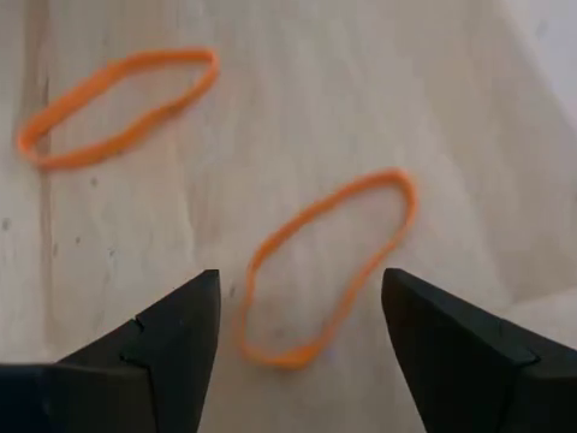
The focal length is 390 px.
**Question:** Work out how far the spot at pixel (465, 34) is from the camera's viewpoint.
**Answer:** The spot at pixel (465, 34) lies at roughly 157 millimeters from the camera.

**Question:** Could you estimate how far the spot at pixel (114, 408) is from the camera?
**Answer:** In camera coordinates, the spot at pixel (114, 408) has a depth of 45 millimeters.

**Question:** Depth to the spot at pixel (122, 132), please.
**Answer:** The spot at pixel (122, 132) lies at roughly 135 millimeters from the camera.

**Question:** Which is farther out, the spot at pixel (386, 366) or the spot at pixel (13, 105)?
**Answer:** Of the spot at pixel (386, 366) and the spot at pixel (13, 105), the one with the larger depth is the spot at pixel (13, 105).

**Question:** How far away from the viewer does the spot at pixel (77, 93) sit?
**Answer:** Seen from the camera, the spot at pixel (77, 93) lies at a depth of 140 millimeters.

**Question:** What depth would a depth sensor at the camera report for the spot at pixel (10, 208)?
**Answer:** The camera is separated from the spot at pixel (10, 208) by 123 millimeters.

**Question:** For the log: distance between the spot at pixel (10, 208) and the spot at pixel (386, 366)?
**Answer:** The estimated distance from the spot at pixel (386, 366) to the spot at pixel (10, 208) is 130 millimeters.

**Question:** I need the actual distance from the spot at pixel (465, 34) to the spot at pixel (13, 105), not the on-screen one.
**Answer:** Measured point to point, the spot at pixel (465, 34) and the spot at pixel (13, 105) are 177 millimeters apart.

